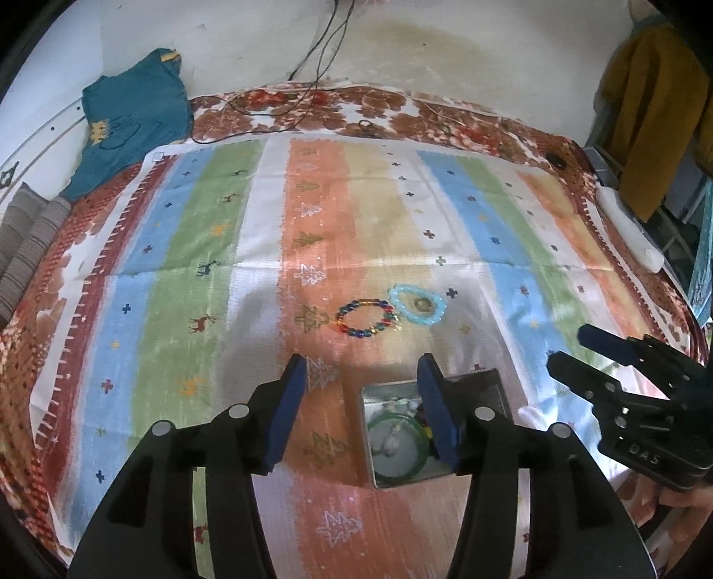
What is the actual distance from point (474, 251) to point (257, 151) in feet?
1.628

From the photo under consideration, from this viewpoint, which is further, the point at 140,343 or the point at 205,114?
the point at 205,114

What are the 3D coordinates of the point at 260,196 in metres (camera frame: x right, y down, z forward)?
(-0.176, -0.170, 0.432)

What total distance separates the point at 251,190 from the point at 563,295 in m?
0.603

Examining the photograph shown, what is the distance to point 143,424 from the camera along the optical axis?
0.660ft

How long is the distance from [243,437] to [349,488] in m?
0.204

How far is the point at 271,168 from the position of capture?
1.588 ft

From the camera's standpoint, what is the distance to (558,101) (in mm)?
723

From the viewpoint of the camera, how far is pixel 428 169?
1.889 feet

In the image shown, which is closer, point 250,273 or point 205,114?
point 250,273

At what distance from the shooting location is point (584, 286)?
0.439 metres

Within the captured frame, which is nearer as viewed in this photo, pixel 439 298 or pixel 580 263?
pixel 439 298

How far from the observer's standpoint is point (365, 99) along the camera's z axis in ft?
2.364

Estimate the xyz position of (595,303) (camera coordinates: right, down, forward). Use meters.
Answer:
(0.485, 0.020, 0.414)

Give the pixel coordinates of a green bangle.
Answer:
(401,440)

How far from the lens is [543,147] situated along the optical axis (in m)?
0.796

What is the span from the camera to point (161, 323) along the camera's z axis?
27.7 centimetres

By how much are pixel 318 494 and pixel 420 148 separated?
2.470 ft
